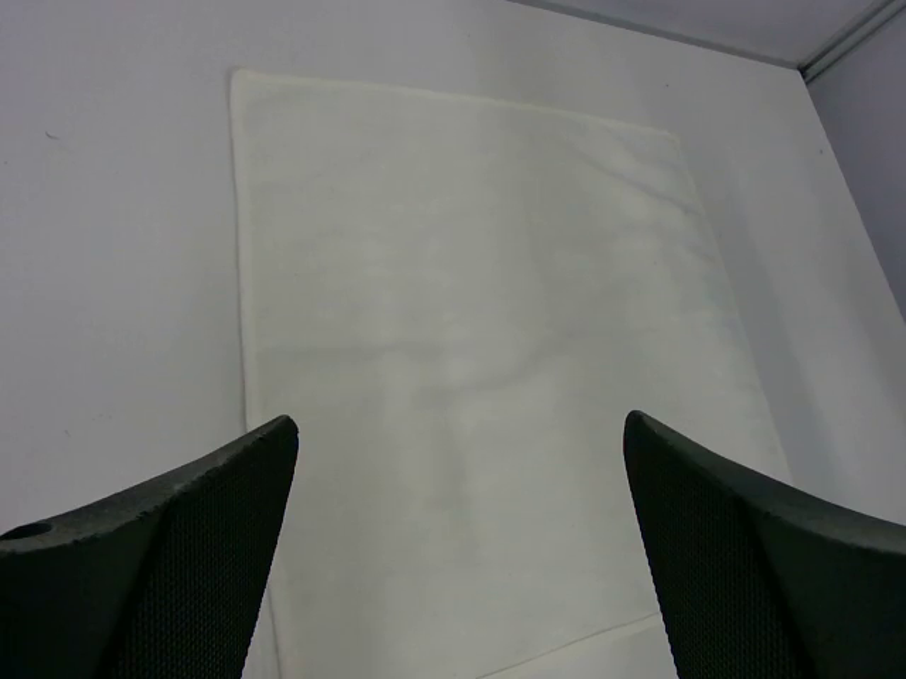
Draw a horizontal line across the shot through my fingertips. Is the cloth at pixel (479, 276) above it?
Yes.

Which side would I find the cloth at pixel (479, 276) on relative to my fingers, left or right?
Right.

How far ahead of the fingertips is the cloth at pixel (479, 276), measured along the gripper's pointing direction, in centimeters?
Approximately 26.0 cm.

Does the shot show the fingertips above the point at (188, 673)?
Yes.

